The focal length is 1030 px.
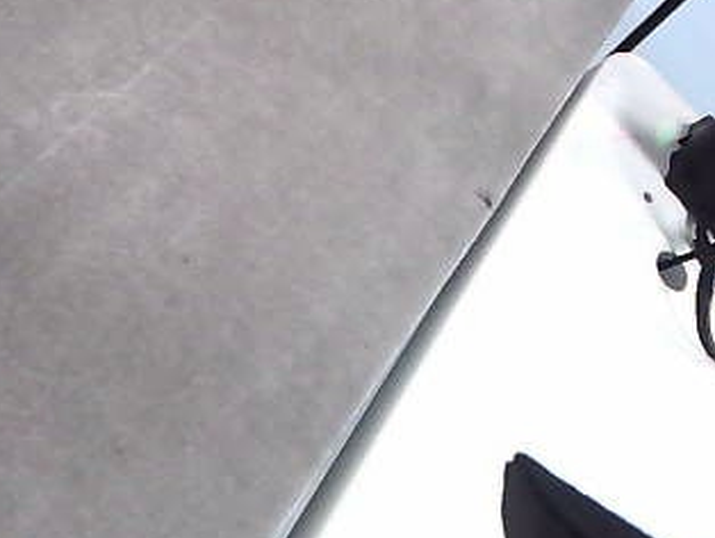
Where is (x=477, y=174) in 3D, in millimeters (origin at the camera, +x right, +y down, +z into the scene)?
(52, -42, 463)

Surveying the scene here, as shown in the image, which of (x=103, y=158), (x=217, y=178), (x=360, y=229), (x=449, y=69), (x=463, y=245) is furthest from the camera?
(x=449, y=69)

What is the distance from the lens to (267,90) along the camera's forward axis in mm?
408

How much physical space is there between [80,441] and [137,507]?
0.028 meters

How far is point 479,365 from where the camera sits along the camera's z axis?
425mm

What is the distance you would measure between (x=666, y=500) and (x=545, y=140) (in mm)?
170

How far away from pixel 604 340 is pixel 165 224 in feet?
0.699

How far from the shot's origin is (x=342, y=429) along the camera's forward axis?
37.9 centimetres

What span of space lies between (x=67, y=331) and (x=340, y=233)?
12.3 centimetres

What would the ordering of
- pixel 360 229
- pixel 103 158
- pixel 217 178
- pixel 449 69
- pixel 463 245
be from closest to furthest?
pixel 103 158 → pixel 217 178 → pixel 360 229 → pixel 463 245 → pixel 449 69

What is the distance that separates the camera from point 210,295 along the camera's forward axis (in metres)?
0.363

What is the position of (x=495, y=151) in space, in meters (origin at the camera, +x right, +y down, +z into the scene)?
(0.061, -0.053, 0.475)

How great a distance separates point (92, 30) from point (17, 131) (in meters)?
0.054

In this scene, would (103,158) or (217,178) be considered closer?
(103,158)

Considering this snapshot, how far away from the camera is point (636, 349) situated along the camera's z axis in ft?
1.583

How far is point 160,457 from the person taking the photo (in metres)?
0.333

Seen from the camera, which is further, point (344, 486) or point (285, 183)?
point (285, 183)

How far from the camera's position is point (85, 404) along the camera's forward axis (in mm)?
324

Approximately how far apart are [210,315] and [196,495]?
6.3 centimetres

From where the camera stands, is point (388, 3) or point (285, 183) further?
point (388, 3)

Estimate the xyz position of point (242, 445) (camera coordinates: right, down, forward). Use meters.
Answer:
(-0.039, 0.060, 0.352)

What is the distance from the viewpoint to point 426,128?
45.5cm

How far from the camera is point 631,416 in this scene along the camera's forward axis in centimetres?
46.7
